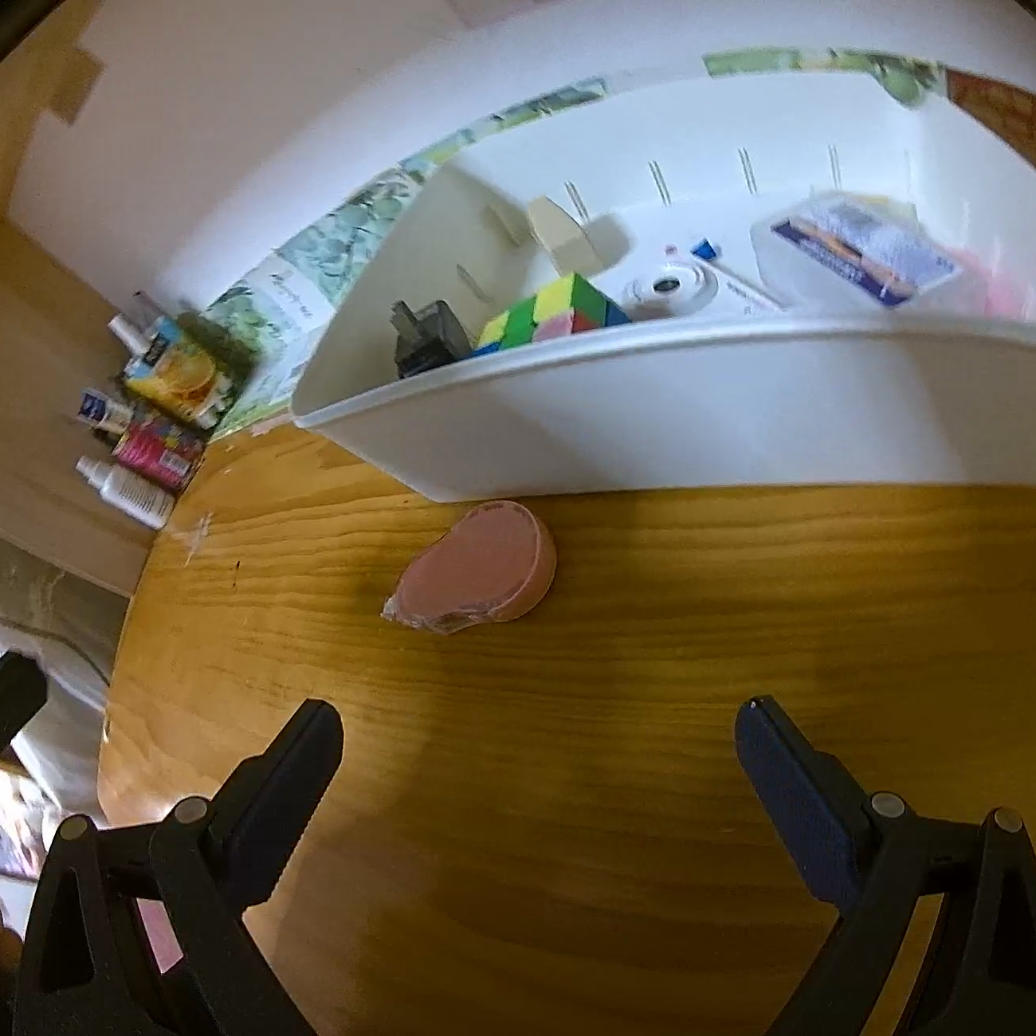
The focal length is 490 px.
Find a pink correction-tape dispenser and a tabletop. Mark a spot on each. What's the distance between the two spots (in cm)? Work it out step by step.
Pink correction-tape dispenser: at (482, 568), depth ~ 18.9 cm
Tabletop: at (614, 877), depth ~ 13.8 cm
Gap in the image plane ~ 11.2 cm
Depth gap = 18.9 - 13.8 = 5.1 cm
Total distance = sqrt(gap in the image plane**2 + depth gap**2) = sqrt(11.2**2 + 5.1**2) = 12.3 cm
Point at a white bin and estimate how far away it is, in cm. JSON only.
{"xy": [693, 414], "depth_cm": 13.1}
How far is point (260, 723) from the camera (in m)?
0.240
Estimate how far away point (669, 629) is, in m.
0.164
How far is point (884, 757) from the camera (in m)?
0.116
